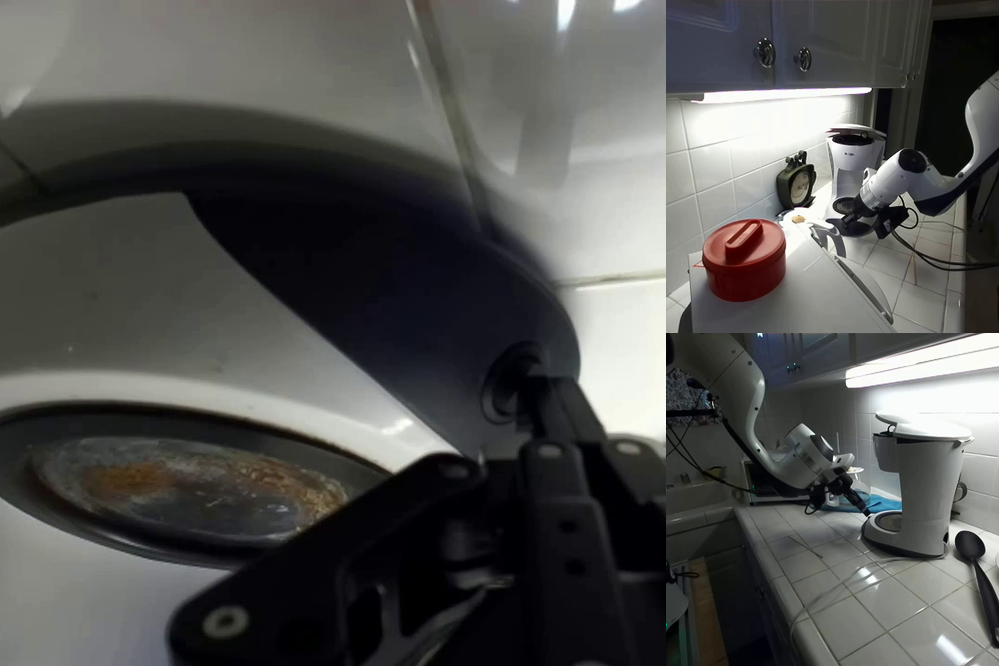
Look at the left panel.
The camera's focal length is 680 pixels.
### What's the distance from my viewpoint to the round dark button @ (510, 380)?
0.171 meters

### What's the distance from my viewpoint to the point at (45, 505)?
0.242 meters

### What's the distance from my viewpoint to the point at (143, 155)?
0.175 meters

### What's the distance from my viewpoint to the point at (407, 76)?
0.141 meters

